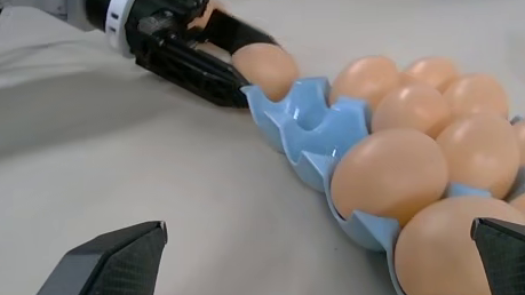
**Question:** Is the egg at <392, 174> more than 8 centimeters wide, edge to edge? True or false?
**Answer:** False.

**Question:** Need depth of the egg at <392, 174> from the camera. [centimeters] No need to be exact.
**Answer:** Approximately 18 centimeters.

